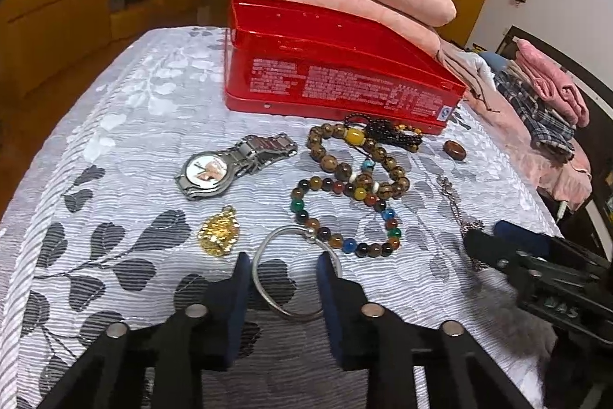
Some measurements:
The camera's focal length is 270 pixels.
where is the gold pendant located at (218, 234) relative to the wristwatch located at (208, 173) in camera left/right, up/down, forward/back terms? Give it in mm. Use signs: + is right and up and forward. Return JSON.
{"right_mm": 11, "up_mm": -32, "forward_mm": -21}
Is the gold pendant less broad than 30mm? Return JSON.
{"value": true}
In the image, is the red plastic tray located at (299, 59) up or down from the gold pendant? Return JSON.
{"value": "up"}
